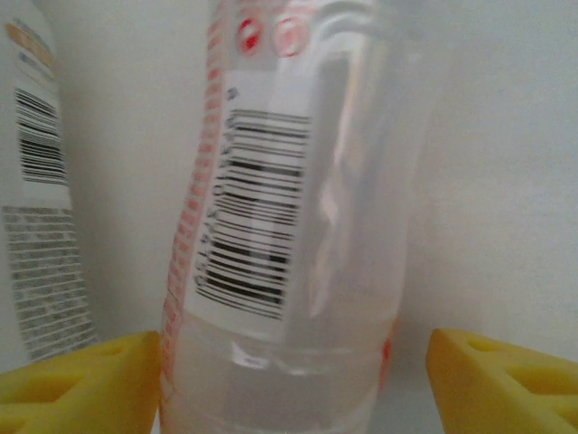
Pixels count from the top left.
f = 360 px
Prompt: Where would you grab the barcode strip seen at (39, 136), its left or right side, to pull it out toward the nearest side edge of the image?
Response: left

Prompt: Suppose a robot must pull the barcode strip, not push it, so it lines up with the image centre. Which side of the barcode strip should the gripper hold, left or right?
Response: right

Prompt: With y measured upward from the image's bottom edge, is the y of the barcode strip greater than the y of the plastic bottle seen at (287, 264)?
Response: yes

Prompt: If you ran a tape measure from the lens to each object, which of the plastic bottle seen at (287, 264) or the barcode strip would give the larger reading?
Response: the barcode strip

